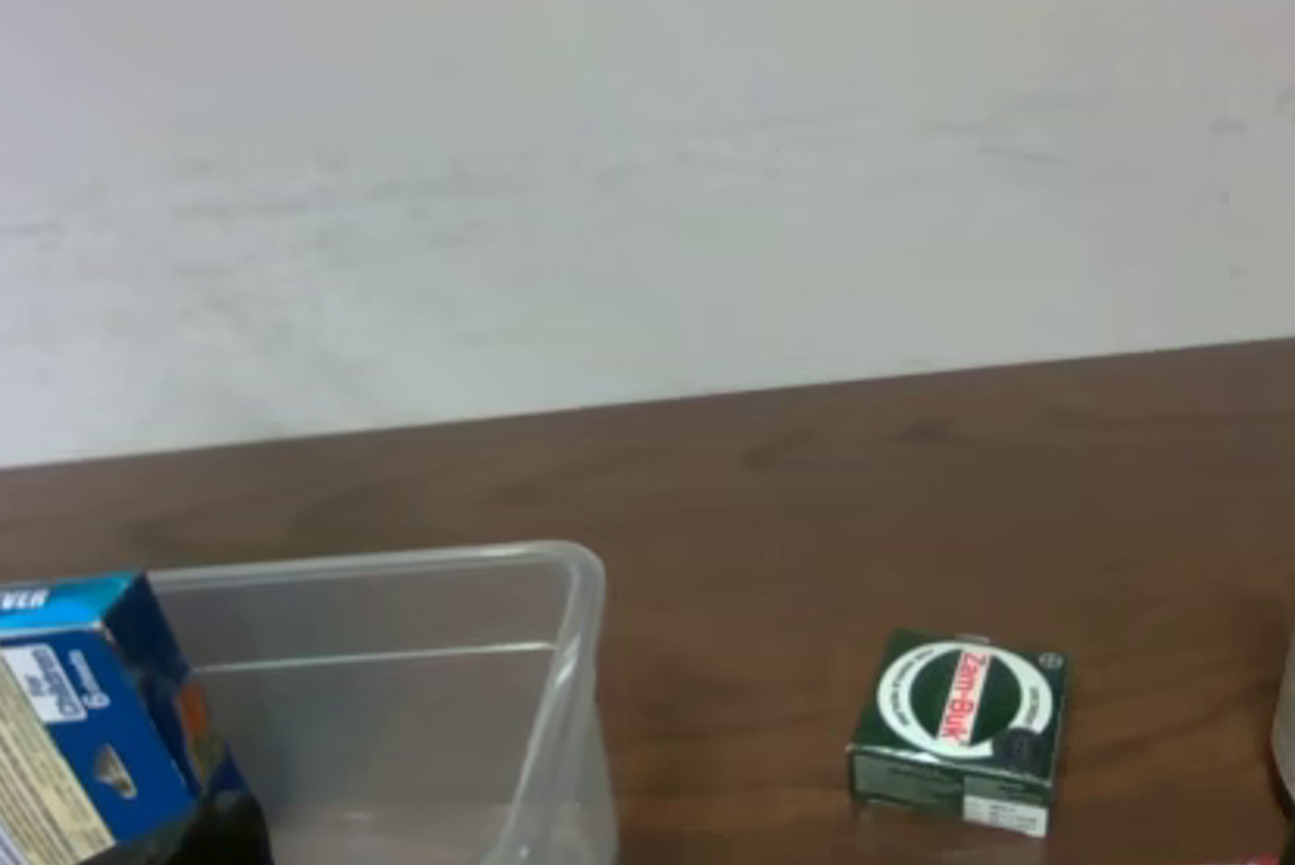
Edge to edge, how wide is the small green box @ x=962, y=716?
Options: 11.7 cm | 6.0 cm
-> 6.0 cm
